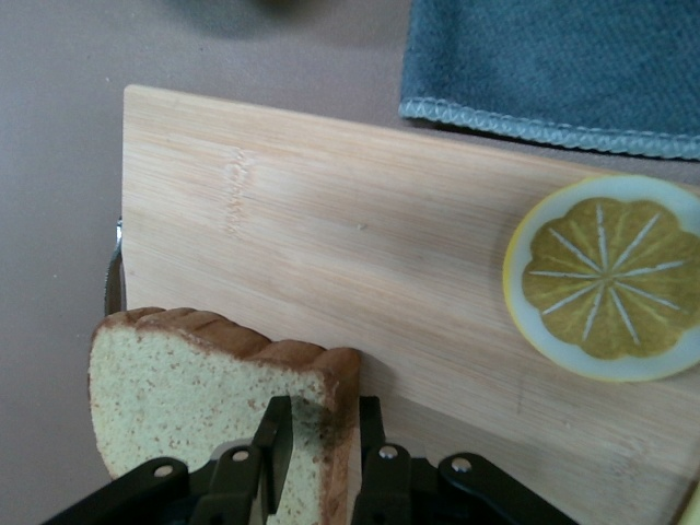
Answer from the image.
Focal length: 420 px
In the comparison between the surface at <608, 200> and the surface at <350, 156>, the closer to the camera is the surface at <608, 200>.
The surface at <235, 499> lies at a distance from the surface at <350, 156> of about 10.8 cm.
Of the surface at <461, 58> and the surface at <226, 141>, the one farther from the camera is the surface at <226, 141>.
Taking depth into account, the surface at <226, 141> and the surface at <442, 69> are 8.8 cm apart.
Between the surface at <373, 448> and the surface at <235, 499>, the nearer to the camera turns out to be the surface at <235, 499>.
